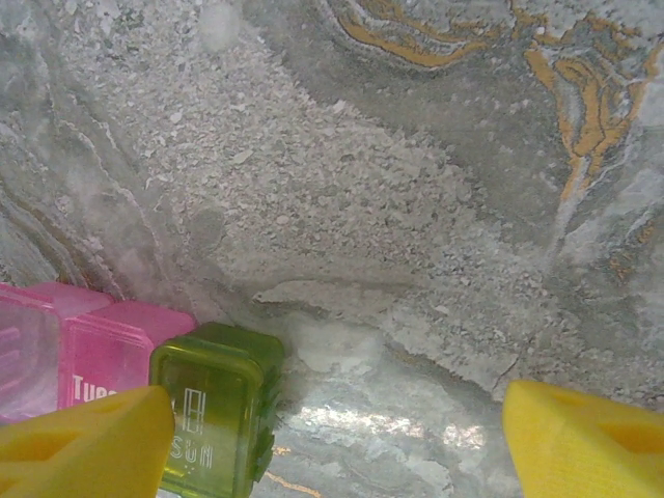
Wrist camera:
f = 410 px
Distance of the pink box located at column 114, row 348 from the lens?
Roughly 0.104m.
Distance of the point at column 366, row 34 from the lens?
Roughly 0.099m.
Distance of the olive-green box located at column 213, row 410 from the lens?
Roughly 0.096m.
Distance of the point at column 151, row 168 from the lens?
Roughly 0.118m.
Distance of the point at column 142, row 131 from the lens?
Roughly 0.117m.
